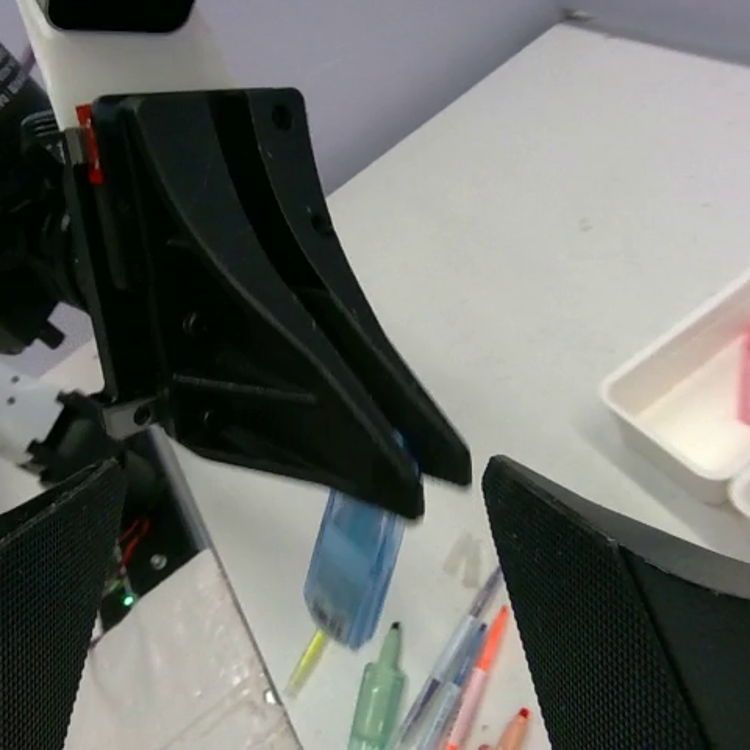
To be level with the green pen located at (375, 719), the gripper must still advance 0.6 centimetres.
To be level with the blue pen located at (450, 702), the gripper must still advance 1.3 centimetres.
The side-to-side move that centers the gripper on the green pen located at (375, 719) is 4.5 centimetres right.
To line up with the blue pen located at (450, 702), the gripper must shift right.
